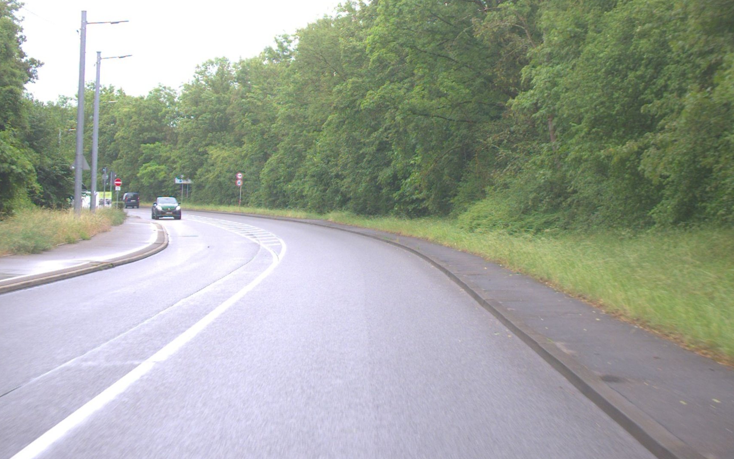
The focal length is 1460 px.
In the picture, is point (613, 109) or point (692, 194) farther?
point (613, 109)

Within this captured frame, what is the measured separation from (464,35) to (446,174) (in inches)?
531

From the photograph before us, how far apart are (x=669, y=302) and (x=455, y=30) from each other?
1710 inches

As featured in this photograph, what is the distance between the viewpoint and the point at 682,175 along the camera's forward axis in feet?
101

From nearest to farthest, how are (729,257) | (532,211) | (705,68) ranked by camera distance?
(729,257)
(705,68)
(532,211)

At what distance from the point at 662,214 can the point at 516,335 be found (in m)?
16.6

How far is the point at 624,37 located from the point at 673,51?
1.55 m

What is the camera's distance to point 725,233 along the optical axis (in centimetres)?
2864

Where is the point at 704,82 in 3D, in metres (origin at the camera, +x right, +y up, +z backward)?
(6.92, 2.99, -30.03)

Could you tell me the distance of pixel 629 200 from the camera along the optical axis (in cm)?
3643

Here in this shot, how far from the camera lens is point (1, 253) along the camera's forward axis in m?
35.1

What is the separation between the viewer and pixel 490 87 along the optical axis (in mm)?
66137

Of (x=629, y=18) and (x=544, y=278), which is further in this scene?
(x=629, y=18)

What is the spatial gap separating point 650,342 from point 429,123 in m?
53.0

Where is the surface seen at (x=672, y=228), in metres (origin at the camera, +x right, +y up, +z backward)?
(6.80, 0.02, -32.60)

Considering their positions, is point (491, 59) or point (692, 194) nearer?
point (692, 194)

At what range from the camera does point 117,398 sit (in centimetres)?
1122

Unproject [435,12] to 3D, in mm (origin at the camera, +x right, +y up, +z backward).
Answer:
(2725, 8557, -58062)

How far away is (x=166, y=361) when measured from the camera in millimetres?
13880

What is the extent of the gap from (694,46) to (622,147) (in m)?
8.27

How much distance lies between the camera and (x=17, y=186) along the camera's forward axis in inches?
1760

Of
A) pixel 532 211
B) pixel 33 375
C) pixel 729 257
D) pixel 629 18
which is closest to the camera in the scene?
pixel 33 375

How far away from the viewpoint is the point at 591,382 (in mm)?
11656
